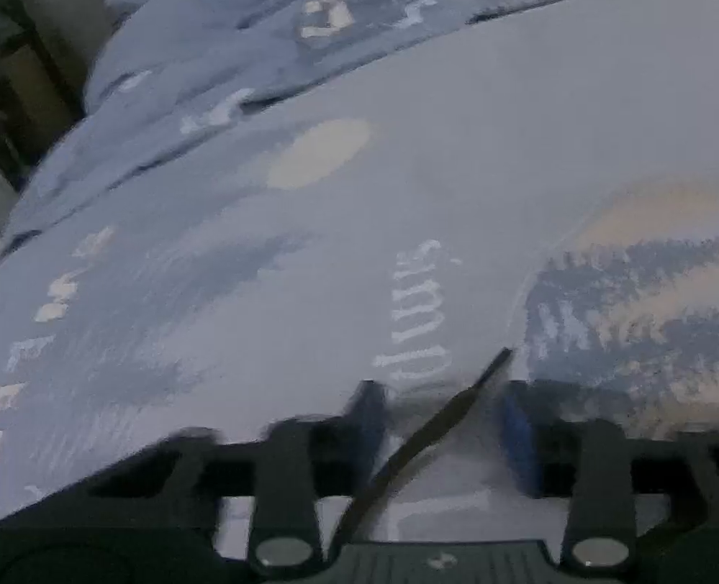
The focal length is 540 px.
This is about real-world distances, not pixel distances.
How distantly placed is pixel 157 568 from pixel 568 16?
464 millimetres

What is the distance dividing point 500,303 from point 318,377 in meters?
0.079

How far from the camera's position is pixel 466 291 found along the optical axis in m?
0.215

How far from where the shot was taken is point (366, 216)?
0.949 ft

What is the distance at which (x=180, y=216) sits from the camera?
414 millimetres

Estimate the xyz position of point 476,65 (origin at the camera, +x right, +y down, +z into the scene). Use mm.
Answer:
(85, -171, 373)

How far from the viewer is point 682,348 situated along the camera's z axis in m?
0.152

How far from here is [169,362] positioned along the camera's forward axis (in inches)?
10.88

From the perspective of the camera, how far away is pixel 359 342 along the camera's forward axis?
8.77 inches

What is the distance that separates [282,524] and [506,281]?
0.526 feet

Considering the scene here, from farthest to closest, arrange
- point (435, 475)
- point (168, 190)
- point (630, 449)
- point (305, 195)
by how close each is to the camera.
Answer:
point (168, 190)
point (305, 195)
point (435, 475)
point (630, 449)

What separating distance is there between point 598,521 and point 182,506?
5.9 cm

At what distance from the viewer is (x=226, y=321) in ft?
0.916

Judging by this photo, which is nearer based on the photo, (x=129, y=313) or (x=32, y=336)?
(x=129, y=313)

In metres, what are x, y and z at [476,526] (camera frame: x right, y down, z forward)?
(0.032, 0.070, 0.146)

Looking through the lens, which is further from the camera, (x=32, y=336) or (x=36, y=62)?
(x=36, y=62)

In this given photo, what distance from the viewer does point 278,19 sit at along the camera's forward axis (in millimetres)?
679

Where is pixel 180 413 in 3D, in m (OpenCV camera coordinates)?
(-0.086, 0.057, 0.241)

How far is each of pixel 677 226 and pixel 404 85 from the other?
0.269 meters

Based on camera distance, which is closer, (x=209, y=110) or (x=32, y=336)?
(x=32, y=336)

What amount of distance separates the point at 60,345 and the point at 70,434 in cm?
11.0

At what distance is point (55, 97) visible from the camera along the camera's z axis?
115.8 cm

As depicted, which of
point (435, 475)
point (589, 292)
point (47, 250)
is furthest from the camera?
point (47, 250)
